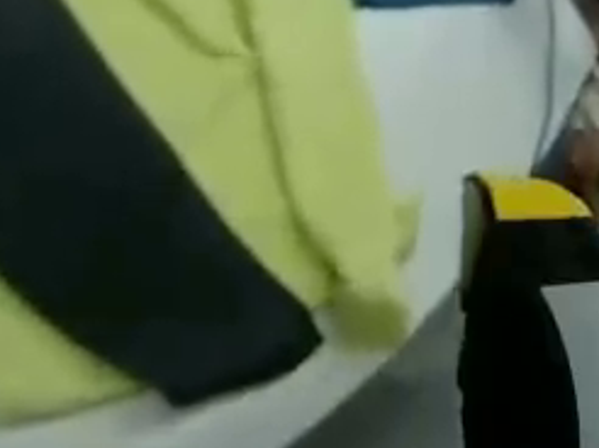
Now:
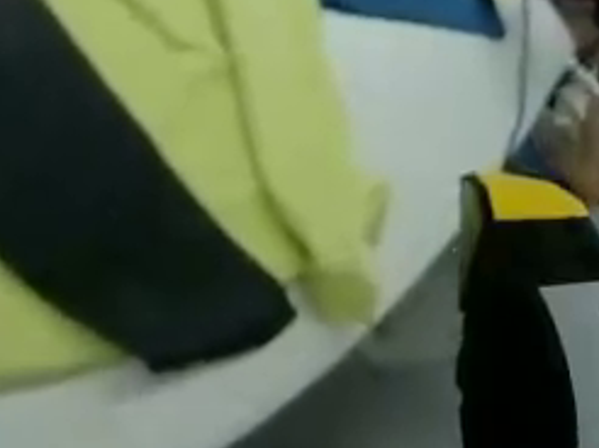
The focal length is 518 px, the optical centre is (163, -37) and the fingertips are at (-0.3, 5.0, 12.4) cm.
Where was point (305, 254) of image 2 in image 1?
[334, 277]
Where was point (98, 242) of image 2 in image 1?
[115, 265]
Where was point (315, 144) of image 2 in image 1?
[346, 159]
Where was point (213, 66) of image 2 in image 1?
[239, 72]
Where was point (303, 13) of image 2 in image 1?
[334, 14]
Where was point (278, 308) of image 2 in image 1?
[304, 334]
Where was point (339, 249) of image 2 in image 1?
[370, 272]
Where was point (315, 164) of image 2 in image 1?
[346, 180]
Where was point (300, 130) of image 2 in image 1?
[331, 142]
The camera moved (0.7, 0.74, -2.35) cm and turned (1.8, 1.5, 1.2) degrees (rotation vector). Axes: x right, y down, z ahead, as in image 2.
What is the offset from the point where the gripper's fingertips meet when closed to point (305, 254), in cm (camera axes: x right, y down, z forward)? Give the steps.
Same point in image 1: (334, 277)
Lens distortion: too large to triangulate
Estimated depth ≈ 24.1 cm
Right of the camera ≈ 7.7 cm
Down from the camera ≈ 15.8 cm
Offset = (right, down, depth) − fingertips = (7.7, 15.8, 24.1) − (-0.3, 5.0, 12.4) = (8.0, 10.8, 11.7) cm
Is that point where the fingertips would close? no
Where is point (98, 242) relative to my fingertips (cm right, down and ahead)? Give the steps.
Same point in image 1: (115, 265)
Lens distortion: too large to triangulate
Estimated depth ≈ 21.3 cm
Right of the camera ≈ -3.0 cm
Down from the camera ≈ 12.9 cm
Offset = (right, down, depth) − fingertips = (-3.0, 12.9, 21.3) − (-0.3, 5.0, 12.4) = (-2.7, 7.9, 8.9) cm
Is that point where the fingertips would close? no
